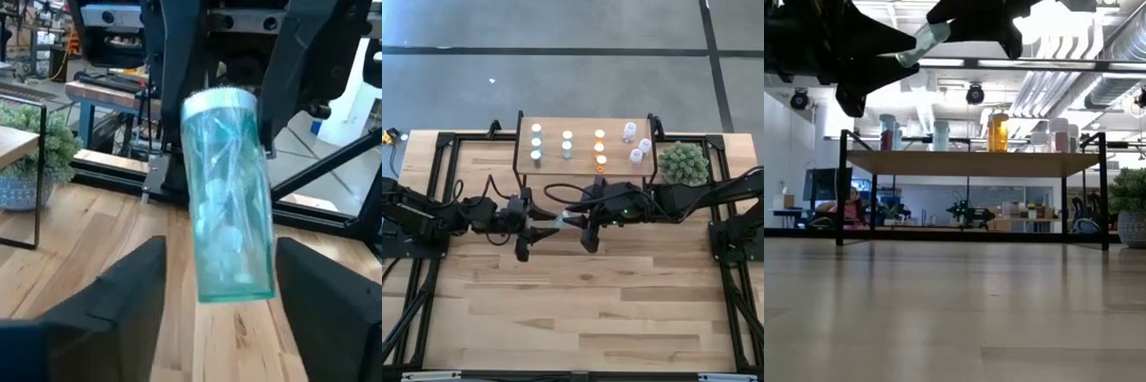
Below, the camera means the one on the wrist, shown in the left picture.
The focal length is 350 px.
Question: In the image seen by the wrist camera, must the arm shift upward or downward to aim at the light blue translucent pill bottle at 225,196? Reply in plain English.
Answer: Up.

